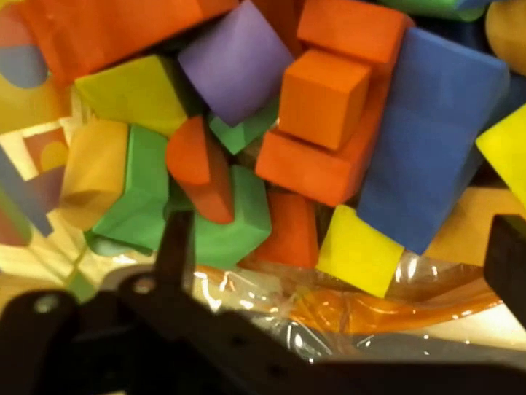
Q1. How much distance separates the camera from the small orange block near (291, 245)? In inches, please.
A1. Looks like 10.3 inches.

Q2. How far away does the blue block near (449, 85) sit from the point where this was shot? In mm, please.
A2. The camera is 191 millimetres from the blue block near (449, 85).

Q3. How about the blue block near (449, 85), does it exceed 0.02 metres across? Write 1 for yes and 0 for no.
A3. 1

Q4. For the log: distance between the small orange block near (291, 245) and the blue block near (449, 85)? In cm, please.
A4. Somewhere around 11.0 centimetres.

